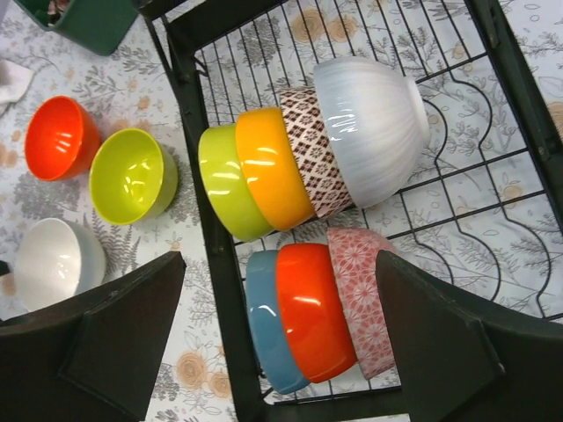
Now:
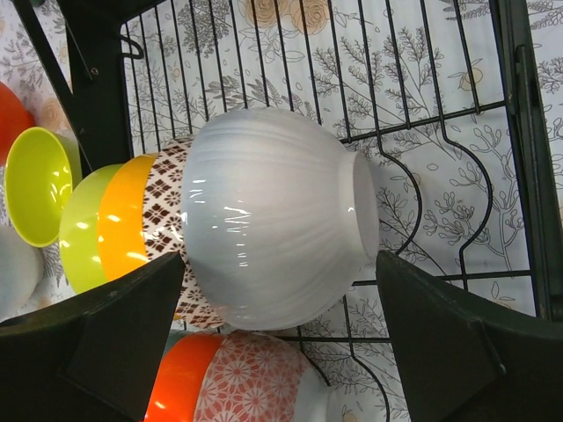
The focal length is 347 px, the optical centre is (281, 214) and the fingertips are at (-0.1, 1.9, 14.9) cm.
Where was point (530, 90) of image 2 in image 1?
[505, 29]
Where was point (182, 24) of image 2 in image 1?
[241, 49]
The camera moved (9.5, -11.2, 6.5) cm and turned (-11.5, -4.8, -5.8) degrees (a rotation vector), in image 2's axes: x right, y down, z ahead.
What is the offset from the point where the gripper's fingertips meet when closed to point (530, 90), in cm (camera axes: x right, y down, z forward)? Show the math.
Same point in image 1: (505, 29)
Lens distortion: small
With the camera's turn undone = (505, 29) rotated by (11.5, 4.8, 5.8) degrees = (611, -58)
Parallax in y = -58 − 90 = -148 px
Pixels from centre = -58 − 214 = -272 px
Depth = (focal length × move down − pixels from centre × move ahead) ÷ parallax = (347 × (-11.2) − (-272) × 6.5) ÷ (-148) = (-3886.4 − (-1768)) ÷ (-148) = -2118.4 ÷ (-148) = 14.3 cm
Right of the camera ≈ 10.4 cm
Down from the camera ≈ -5.2 cm
Offset = (right, down, depth) − fingertips = (10.4, -5.2, 14.3) − (-0.1, 1.9, 14.9) = (10.5, -7.1, -0.6) cm
Would the fingertips close on that exact spot? no
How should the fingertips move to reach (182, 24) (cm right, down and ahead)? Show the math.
Same point in image 1: (241, 49)
Lens distortion: small
With the camera's turn undone = (241, 49) rotated by (11.5, 4.8, 5.8) degrees = (290, -48)
Parallax in x = 290 − 182 = 108 px
Pixels from centre = 290 − 281 = 9 px
Depth = (focal length × move right − pixels from centre × move ahead) ÷ parallax = (347 × 9.5 − 9 × 6.5) ÷ 108 = (3296.5 − 58.5) ÷ 108 = 3238 ÷ 108 = 30.0 cm
Right of the camera ≈ -8.7 cm
Down from the camera ≈ -16.7 cm
Offset = (right, down, depth) − fingertips = (-8.7, -16.7, 30.0) − (-0.1, 1.9, 14.9) = (-8.6, -18.6, 15.1) cm
Would the fingertips close on that exact spot? no
